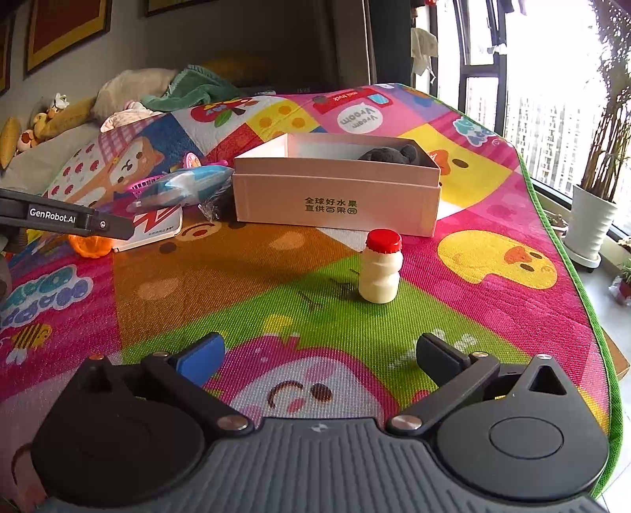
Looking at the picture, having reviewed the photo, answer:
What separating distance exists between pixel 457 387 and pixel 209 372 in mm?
94

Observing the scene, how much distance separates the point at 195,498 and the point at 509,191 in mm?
490

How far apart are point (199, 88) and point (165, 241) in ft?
2.871

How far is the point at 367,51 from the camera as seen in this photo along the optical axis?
667 mm

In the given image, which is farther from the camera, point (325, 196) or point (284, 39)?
point (284, 39)

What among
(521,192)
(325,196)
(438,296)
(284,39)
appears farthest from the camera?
(284,39)

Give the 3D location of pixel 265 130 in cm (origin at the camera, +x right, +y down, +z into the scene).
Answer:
(-9.5, -24.1, 47.8)

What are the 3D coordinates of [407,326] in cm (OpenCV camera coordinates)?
(5.3, 3.6, 17.0)

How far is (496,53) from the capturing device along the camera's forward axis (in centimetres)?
173.3

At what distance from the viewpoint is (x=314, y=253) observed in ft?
0.803

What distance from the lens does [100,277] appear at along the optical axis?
215mm

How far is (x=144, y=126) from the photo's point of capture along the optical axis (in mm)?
520

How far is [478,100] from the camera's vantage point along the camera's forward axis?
91.75 inches

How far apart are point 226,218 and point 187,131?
0.320m

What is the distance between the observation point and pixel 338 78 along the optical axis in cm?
79.1

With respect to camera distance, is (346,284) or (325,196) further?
(325,196)

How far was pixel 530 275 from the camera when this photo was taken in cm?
21.2

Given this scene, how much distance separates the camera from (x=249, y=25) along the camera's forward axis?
3.136ft

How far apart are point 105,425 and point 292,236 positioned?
235mm

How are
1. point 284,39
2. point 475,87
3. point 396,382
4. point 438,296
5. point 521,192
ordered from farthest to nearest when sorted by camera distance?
point 475,87 > point 284,39 > point 521,192 > point 438,296 > point 396,382

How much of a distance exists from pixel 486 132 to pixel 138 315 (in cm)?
64.1

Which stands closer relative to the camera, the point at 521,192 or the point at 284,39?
the point at 521,192

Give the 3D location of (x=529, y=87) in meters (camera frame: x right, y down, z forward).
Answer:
(1.784, -1.514, 1.659)
